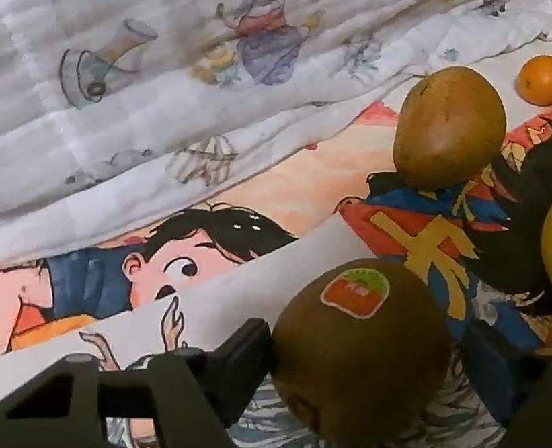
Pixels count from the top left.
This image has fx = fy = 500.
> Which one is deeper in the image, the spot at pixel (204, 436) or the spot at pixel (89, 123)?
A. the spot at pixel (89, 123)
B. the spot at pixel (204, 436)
A.
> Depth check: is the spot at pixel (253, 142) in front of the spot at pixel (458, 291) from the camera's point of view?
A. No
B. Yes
A.
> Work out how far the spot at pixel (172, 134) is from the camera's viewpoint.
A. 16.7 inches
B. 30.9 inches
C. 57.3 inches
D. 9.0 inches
D.
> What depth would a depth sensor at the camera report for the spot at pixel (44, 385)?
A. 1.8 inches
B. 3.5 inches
B.
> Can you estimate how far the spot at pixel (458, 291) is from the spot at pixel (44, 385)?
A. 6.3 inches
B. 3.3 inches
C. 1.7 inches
A.
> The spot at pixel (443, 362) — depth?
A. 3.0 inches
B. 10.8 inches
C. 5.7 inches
C.
